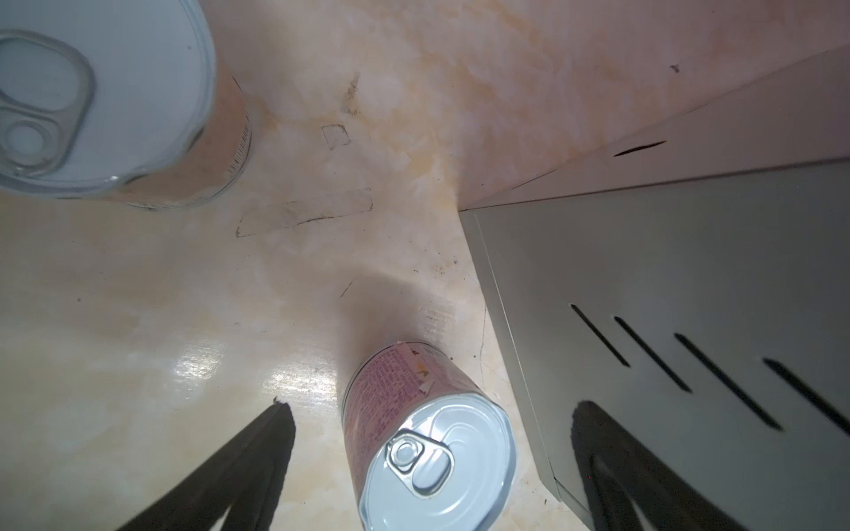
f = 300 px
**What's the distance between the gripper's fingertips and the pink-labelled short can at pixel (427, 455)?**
roughly 1.7 in

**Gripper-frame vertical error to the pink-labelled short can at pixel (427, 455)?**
down 1.5 in

